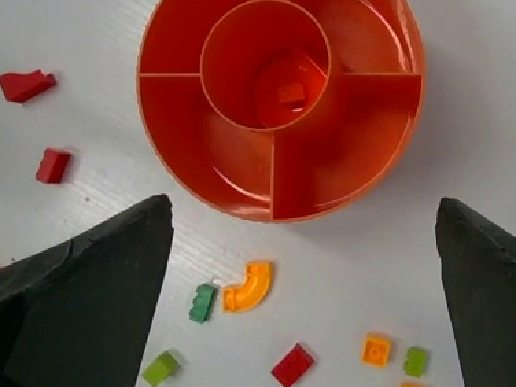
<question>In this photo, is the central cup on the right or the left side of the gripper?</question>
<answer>left</answer>
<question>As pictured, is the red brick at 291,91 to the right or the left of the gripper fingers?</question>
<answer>left</answer>
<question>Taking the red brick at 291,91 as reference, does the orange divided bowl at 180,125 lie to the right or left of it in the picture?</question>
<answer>left</answer>
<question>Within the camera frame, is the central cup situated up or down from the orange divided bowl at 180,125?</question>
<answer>up</answer>
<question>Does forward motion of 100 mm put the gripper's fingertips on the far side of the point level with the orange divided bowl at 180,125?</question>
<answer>no</answer>
